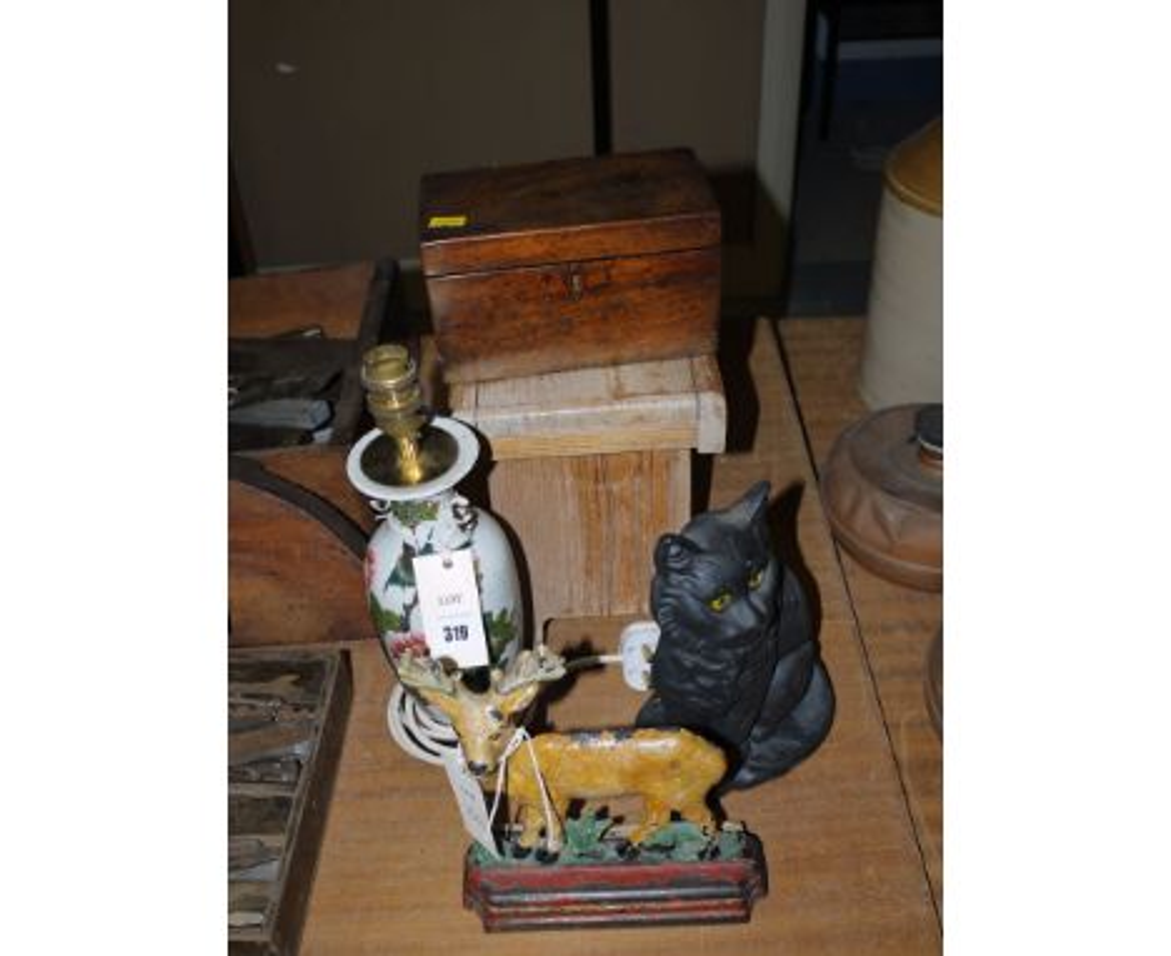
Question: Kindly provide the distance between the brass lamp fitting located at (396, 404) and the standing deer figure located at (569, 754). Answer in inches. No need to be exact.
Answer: Somewhere around 11 in.

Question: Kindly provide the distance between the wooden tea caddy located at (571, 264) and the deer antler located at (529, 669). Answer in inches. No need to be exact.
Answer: Somewhere around 13 in.

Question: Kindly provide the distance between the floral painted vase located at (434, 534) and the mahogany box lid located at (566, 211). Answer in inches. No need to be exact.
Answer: Somewhere around 11 in.

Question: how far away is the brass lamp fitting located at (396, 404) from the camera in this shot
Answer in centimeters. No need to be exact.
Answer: Roughly 111 cm from the viewpoint.

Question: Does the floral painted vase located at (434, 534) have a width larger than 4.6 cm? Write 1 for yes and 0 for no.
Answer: 1

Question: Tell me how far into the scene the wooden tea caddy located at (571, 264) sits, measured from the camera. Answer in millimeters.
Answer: Its depth is about 1226 mm.

